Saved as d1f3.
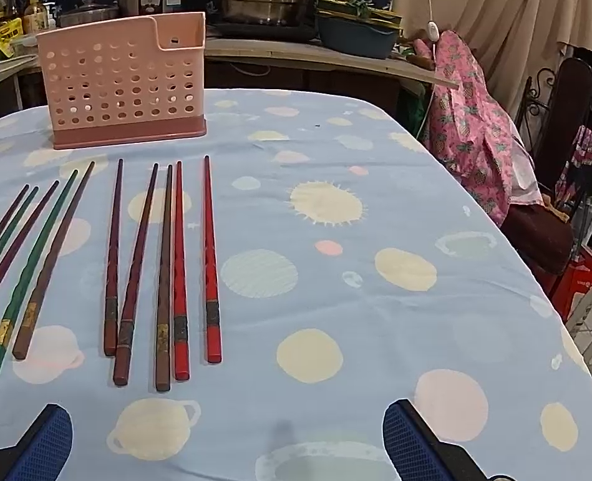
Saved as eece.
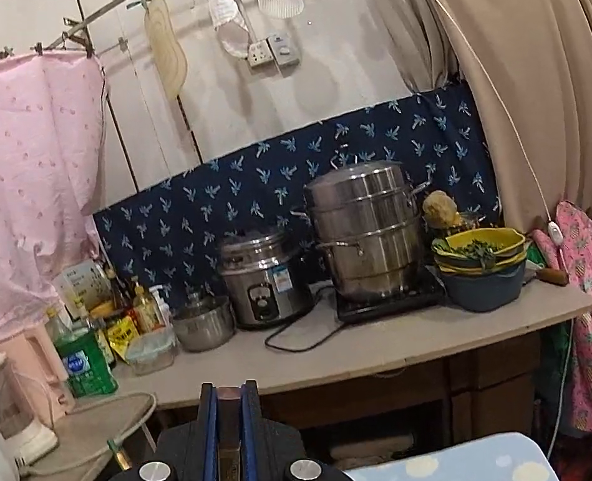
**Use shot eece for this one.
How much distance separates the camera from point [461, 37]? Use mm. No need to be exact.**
The depth is 1002 millimeters.

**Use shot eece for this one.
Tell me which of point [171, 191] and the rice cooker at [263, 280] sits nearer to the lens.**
Should be the rice cooker at [263, 280].

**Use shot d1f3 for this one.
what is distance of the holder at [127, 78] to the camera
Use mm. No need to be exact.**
363 millimeters or so.

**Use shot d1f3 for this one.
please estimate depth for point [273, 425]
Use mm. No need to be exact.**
164 millimeters.

